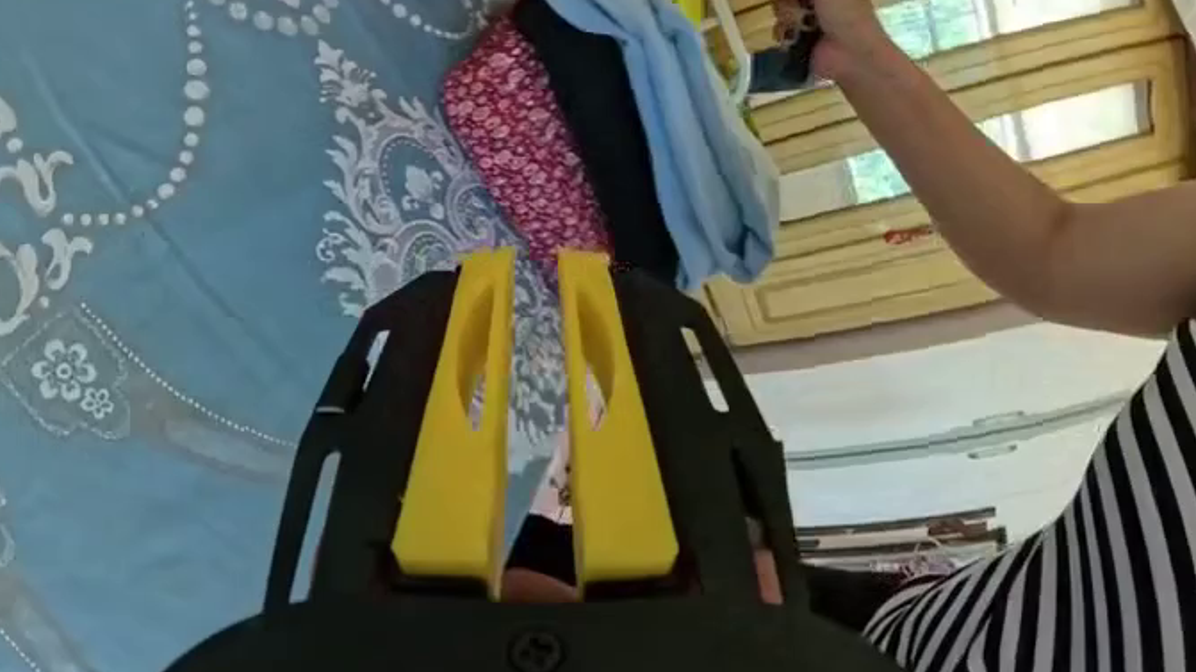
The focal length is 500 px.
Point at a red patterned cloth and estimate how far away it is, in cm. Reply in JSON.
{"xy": [503, 109], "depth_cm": 46.7}
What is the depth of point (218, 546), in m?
0.265
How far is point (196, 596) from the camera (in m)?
0.241
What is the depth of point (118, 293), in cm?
25.0
